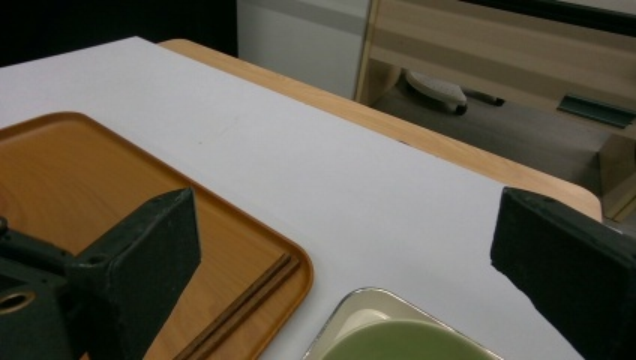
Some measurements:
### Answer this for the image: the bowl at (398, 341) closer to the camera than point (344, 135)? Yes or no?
yes

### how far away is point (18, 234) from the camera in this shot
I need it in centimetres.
18.7

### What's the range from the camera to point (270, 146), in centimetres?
39.4

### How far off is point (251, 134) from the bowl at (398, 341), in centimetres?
30.3

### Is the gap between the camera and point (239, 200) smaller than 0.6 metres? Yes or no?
yes

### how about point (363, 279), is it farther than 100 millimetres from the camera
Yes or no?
yes

